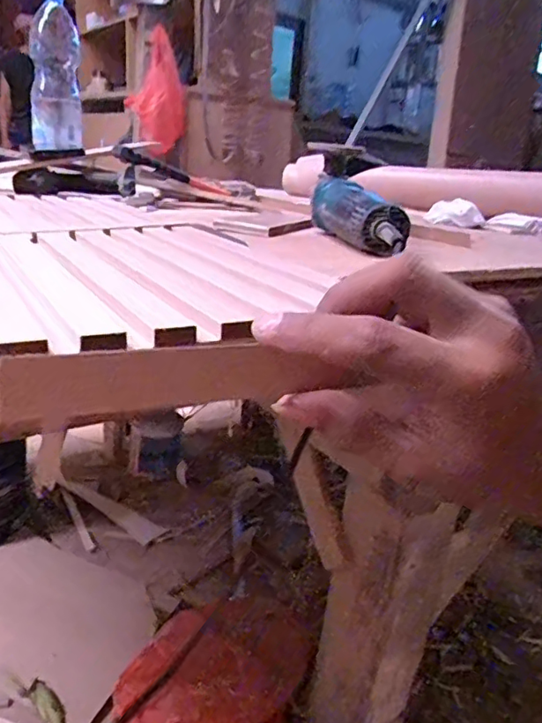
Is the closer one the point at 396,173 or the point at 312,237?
the point at 312,237

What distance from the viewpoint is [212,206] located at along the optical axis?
102.0cm

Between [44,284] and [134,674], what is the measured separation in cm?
81.5

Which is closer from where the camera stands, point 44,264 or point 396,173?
point 44,264

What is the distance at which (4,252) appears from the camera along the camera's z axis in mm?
423

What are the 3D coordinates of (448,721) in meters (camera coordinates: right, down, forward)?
(0.315, 0.641, 1.023)

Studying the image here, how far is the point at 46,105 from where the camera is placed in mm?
1055

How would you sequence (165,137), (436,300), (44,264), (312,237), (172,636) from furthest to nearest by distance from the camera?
1. (165,137)
2. (172,636)
3. (312,237)
4. (44,264)
5. (436,300)

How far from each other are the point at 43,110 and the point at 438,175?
38.13 inches

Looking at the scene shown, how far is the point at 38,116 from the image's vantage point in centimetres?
106.6

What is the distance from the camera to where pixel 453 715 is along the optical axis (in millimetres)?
1028

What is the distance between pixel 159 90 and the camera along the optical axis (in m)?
2.209

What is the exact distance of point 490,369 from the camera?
210mm

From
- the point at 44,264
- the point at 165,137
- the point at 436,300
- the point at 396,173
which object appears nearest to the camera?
the point at 436,300

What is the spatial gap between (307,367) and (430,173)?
1448 mm

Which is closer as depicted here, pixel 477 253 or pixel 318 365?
pixel 318 365

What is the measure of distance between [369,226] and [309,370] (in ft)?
1.317

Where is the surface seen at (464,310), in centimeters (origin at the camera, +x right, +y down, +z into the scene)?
(7.4, -2.0, 22.0)

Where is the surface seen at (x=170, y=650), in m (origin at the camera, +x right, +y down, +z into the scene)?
(-0.181, 0.519, 1.021)

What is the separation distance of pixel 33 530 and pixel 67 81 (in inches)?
38.93

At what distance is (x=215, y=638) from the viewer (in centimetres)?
103.9

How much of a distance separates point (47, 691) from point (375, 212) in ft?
3.190

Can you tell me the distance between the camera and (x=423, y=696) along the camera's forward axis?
1041 mm
